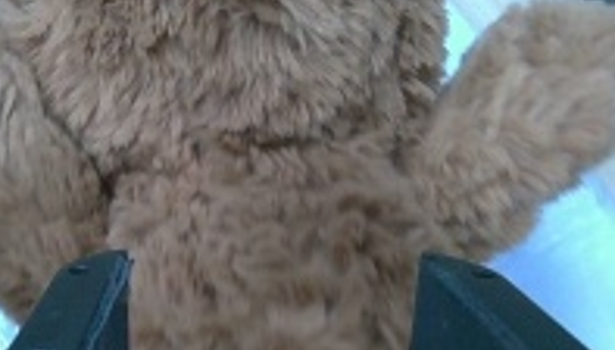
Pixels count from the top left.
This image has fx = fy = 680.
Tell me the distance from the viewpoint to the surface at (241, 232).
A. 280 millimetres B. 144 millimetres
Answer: B
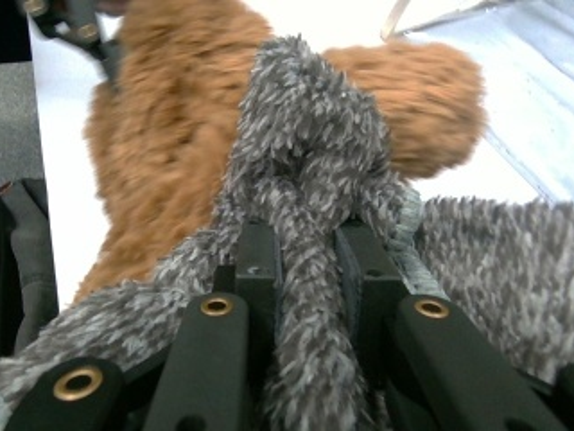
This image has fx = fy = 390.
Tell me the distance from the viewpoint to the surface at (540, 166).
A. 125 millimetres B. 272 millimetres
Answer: B
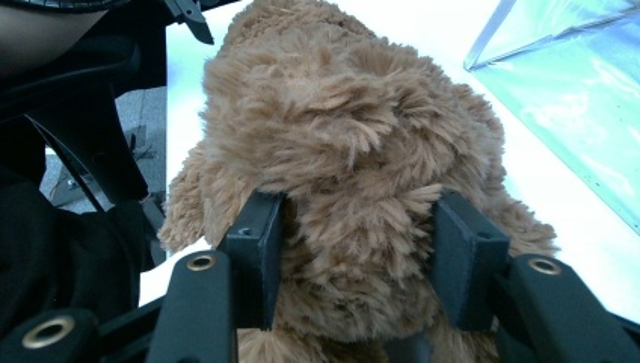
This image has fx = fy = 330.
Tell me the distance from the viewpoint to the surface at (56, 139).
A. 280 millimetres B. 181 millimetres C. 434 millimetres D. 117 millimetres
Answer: C
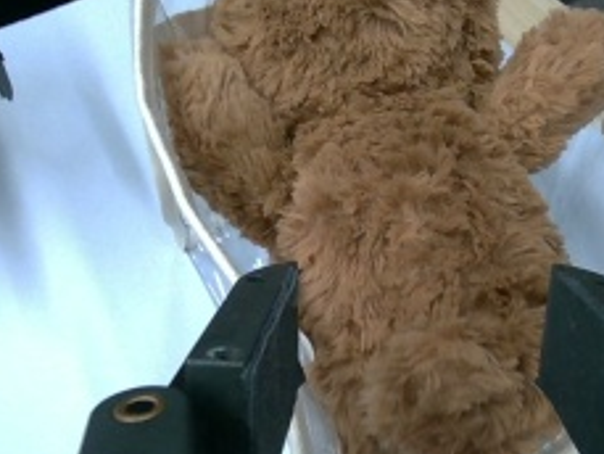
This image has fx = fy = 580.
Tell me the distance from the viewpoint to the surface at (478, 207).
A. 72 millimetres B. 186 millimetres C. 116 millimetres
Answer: B
